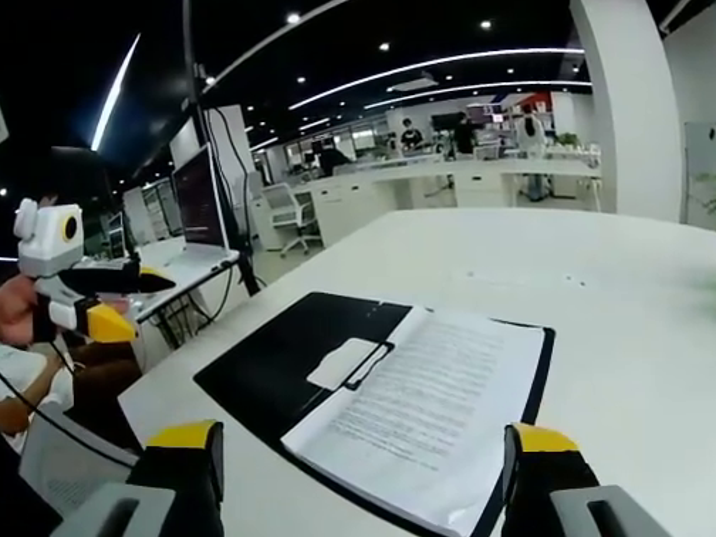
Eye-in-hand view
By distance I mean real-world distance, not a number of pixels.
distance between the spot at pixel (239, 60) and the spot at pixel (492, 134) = 4.00m
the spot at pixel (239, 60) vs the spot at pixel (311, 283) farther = the spot at pixel (239, 60)
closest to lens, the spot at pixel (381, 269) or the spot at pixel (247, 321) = the spot at pixel (247, 321)
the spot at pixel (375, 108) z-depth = 5.57m
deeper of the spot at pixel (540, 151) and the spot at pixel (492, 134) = the spot at pixel (492, 134)
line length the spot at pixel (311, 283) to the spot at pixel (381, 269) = 0.17m
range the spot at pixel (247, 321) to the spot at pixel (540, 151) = 3.37m
